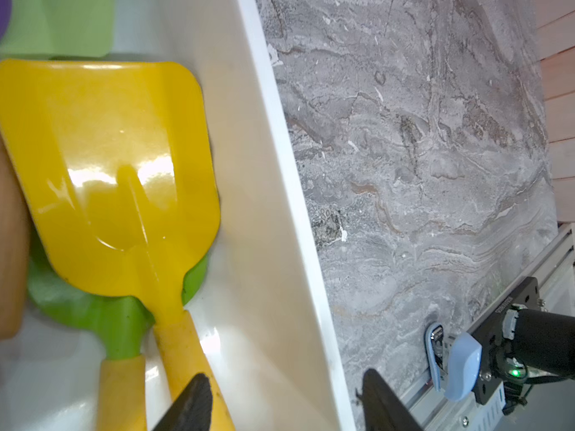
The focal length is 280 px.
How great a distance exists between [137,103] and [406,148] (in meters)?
0.222

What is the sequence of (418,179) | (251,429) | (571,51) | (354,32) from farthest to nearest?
1. (571,51)
2. (418,179)
3. (354,32)
4. (251,429)

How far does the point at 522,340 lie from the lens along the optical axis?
0.315 metres

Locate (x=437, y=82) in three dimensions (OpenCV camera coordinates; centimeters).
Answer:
(15.2, -12.5, 28.9)

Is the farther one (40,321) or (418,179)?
(418,179)

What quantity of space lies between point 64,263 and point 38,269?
0.041 ft

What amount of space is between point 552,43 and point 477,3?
268mm

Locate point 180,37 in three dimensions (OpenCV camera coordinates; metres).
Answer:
(-0.045, -0.070, 0.120)

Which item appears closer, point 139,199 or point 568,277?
point 139,199

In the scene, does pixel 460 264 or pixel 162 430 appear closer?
pixel 162 430

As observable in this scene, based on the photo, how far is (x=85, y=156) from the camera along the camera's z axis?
10.2 cm

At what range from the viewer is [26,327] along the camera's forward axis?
111 mm

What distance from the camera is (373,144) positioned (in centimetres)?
23.3

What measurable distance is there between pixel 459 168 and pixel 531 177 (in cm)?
21.3

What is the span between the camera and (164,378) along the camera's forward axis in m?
0.137

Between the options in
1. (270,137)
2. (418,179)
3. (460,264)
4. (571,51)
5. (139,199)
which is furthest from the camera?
(571,51)

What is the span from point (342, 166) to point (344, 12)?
110 mm

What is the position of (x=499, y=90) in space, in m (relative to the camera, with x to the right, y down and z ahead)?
(0.275, -0.151, 0.372)

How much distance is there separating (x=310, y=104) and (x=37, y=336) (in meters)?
0.186

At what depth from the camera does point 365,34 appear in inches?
9.10

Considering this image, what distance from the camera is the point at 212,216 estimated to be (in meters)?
0.135

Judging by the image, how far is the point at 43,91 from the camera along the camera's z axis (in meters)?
0.093

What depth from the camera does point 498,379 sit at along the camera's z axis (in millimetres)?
323
